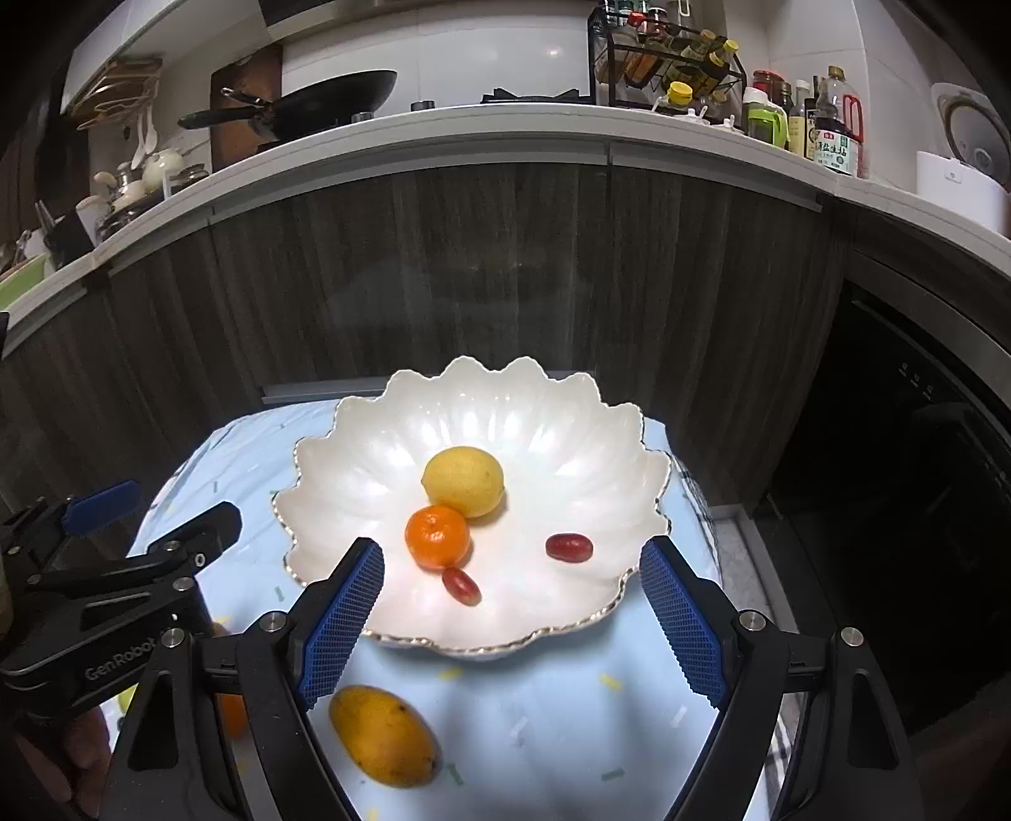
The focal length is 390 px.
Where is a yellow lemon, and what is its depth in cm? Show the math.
Location: (464, 480)
Endpoints: (427, 464), (503, 497)
Apparent size = √((503 - 427)² + (497 - 464)²) = 83 px
Physical size ≈ 6.2 cm
Depth = focal length × physical size / apparent size = 390 × 6.2 / 83 = 29.1 cm
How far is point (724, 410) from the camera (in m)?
0.62
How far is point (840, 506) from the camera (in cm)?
46.3
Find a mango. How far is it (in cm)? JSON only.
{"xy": [383, 736], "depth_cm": 15.1}
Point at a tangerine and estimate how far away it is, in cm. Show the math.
Location: (438, 538)
Endpoints: (427, 506), (447, 568)
Apparent size = √((447 - 427)² + (568 - 506)²) = 65 px
Physical size ≈ 4.6 cm
Depth = focal length × physical size / apparent size = 390 × 4.6 / 65 = 27.6 cm
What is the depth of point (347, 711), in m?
0.16
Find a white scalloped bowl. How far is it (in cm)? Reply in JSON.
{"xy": [555, 455], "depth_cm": 34.7}
